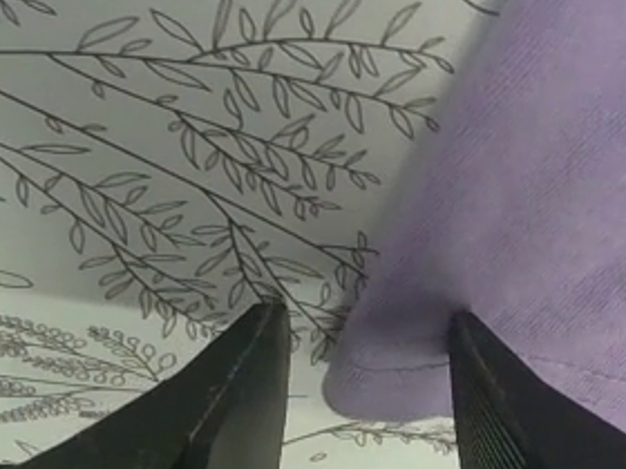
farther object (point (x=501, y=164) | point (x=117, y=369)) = point (x=117, y=369)
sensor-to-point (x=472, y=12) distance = 11 cm
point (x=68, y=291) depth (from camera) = 15 cm
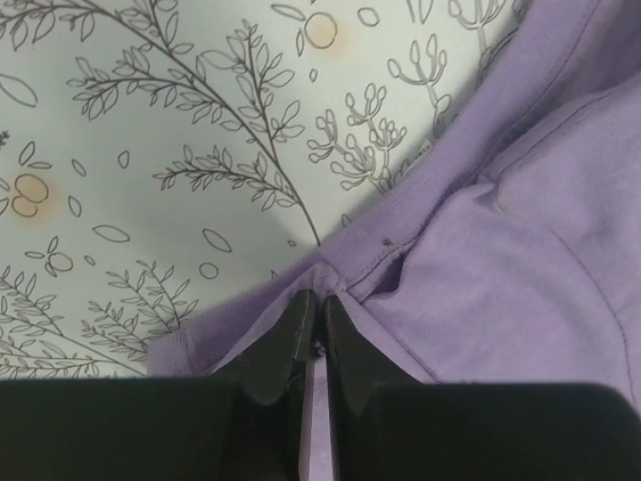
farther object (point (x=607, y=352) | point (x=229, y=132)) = point (x=607, y=352)
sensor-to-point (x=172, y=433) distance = 3 cm
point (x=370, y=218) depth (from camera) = 15 cm
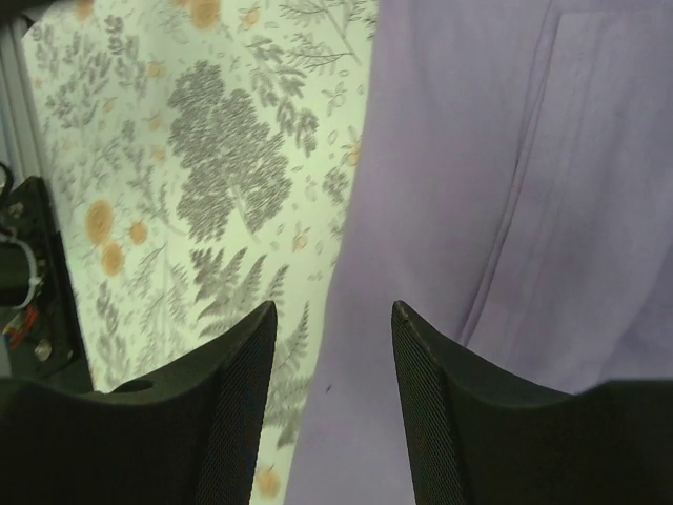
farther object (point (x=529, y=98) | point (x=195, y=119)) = point (x=195, y=119)
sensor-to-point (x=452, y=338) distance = 22 cm
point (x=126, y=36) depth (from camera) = 37 cm
